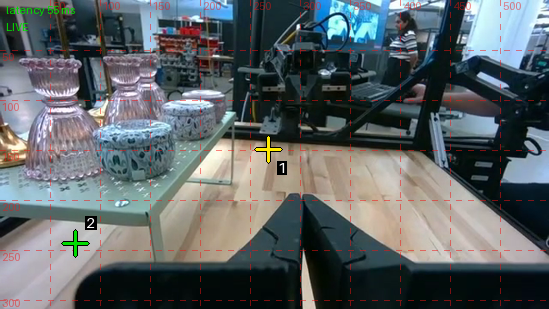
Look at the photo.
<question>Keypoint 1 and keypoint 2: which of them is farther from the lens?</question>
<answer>Keypoint 1.</answer>
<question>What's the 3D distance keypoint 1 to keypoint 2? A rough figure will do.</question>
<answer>Approximately 39 centimetres.</answer>
